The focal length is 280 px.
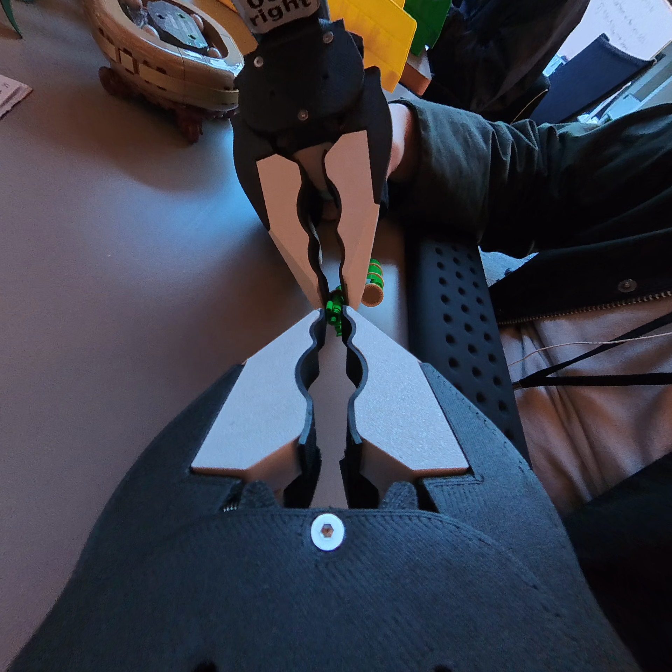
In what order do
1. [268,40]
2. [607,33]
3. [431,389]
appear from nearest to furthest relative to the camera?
1. [431,389]
2. [268,40]
3. [607,33]

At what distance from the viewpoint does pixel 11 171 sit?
154 mm

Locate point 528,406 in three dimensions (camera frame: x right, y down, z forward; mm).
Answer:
(196, 72, 287)

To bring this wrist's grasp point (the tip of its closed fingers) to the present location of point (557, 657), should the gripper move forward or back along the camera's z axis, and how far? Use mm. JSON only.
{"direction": "back", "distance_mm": 115}

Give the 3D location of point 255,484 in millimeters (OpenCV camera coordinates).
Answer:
(-17, 32, 60)

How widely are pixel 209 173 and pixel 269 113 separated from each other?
0.291ft

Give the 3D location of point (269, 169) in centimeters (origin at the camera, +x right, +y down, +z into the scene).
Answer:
(-3.8, -9.6, 16.2)

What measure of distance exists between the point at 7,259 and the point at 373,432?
0.188 m

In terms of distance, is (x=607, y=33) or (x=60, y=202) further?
(x=607, y=33)

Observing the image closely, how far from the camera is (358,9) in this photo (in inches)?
13.94

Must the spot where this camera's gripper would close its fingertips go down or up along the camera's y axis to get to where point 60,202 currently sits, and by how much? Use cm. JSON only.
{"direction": "up", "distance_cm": 6.1}

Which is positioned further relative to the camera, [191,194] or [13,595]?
[191,194]

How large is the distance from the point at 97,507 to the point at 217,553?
102 mm

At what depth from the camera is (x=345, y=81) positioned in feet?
0.496

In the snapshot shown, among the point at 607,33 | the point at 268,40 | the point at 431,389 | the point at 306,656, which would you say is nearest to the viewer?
the point at 306,656

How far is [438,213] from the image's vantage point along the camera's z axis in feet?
0.981

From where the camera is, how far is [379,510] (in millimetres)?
53

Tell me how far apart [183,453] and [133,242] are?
0.155 m

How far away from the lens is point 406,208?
29.7 cm

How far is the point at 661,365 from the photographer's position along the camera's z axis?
0.750 ft

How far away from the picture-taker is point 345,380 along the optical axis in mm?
190

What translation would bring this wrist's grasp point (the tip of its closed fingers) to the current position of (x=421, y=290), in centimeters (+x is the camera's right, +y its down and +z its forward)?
(7.7, -2.6, 9.8)

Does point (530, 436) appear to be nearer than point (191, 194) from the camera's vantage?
No

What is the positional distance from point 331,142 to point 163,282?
0.424 ft

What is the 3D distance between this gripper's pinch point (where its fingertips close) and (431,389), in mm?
80

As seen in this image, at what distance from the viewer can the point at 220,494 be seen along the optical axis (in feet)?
0.197

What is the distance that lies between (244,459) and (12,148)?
230 millimetres
